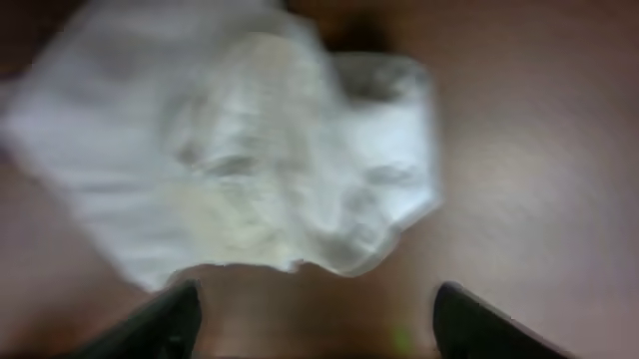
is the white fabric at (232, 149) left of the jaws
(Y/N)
Y.

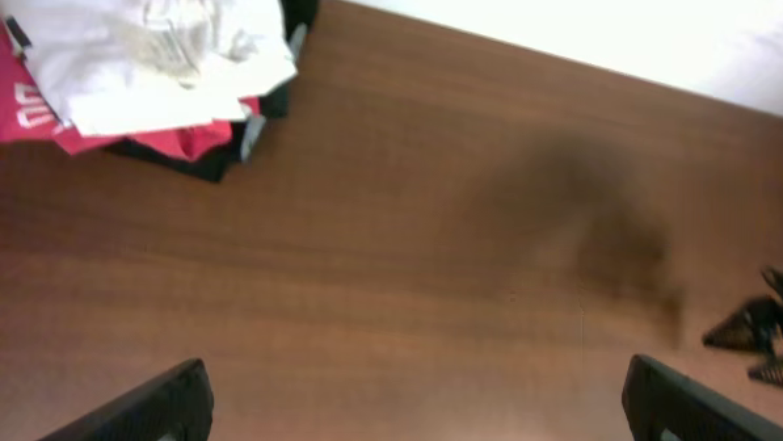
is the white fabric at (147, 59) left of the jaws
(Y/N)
Y.

